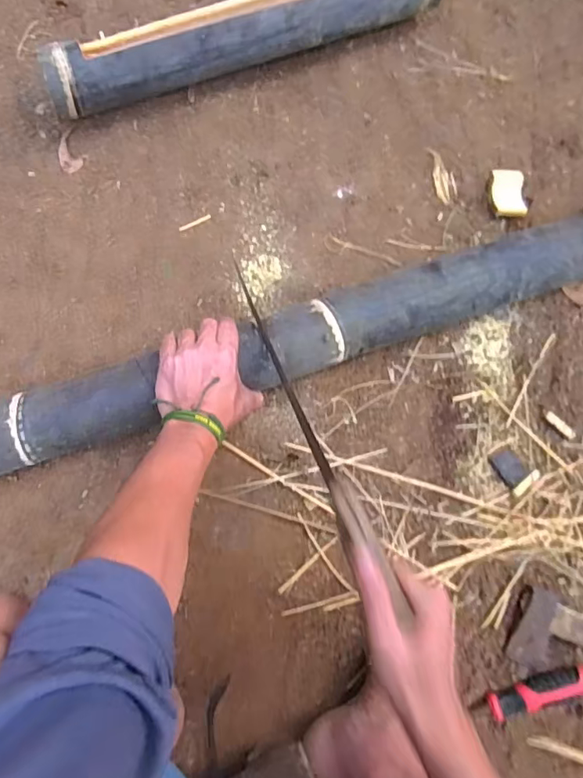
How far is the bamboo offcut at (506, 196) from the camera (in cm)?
66.5
